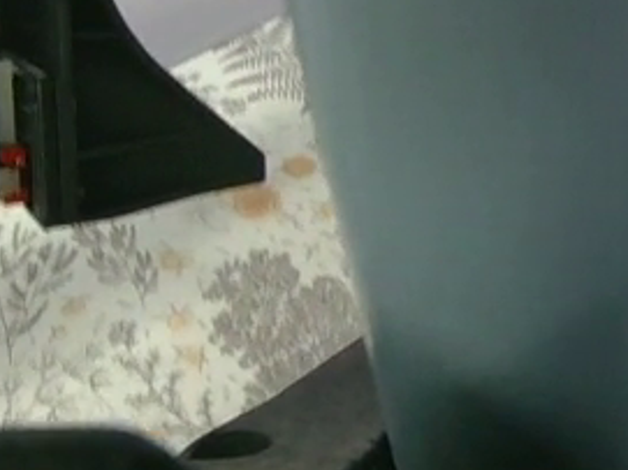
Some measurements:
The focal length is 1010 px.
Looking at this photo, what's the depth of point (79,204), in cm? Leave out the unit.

35.7

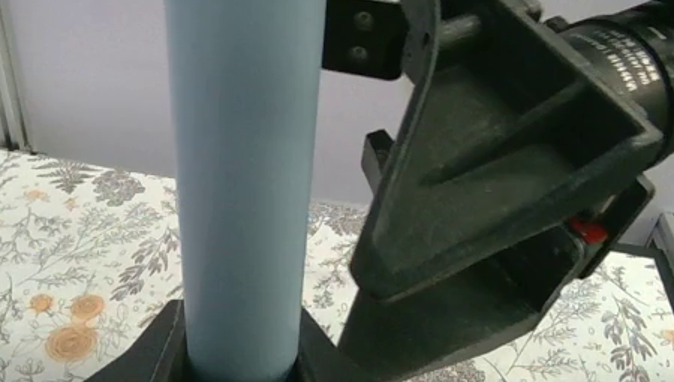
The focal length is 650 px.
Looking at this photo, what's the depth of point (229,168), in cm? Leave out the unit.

7.8

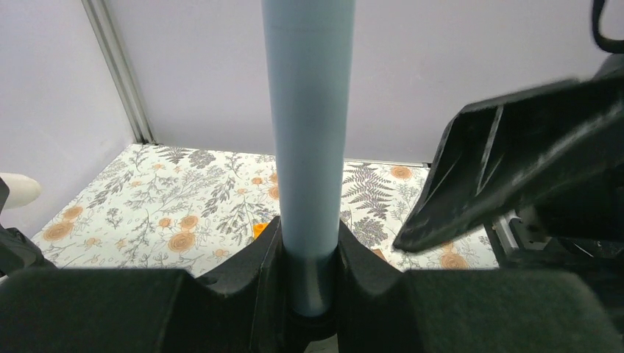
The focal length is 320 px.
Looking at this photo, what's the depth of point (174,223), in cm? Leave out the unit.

50.8

